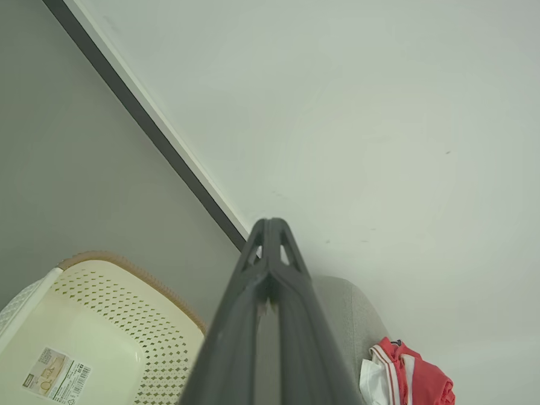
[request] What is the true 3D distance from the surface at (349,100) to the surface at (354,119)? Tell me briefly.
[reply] About 40 millimeters.
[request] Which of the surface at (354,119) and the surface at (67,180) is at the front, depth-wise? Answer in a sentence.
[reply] It looks like the surface at (67,180) is nearer.
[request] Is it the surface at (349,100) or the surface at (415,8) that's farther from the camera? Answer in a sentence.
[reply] That's the surface at (349,100).
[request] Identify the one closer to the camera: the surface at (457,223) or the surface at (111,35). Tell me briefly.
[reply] Closer: the surface at (111,35)
